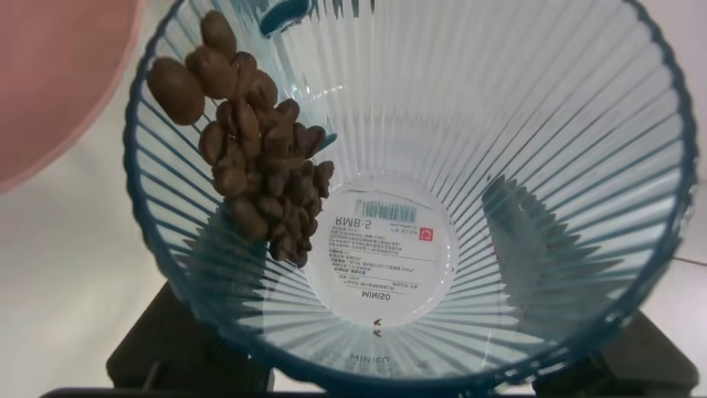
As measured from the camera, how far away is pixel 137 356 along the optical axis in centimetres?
6.6

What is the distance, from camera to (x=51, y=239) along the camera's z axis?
178 mm

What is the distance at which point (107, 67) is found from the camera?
12.1cm

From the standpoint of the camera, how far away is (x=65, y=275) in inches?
7.48

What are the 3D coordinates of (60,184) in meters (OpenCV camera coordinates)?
(-0.145, -0.009, 0.176)

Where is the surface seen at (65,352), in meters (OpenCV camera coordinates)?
(-0.157, 0.082, 0.195)

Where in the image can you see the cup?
(519, 144)

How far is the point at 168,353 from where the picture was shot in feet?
0.221

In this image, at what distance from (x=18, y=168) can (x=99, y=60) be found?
47 millimetres

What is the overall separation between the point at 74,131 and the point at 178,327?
0.263 feet

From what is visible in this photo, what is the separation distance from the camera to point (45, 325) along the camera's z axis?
0.611 ft

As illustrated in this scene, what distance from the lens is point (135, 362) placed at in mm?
65

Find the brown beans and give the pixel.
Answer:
(256, 166)

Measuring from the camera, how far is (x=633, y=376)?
6.4 centimetres
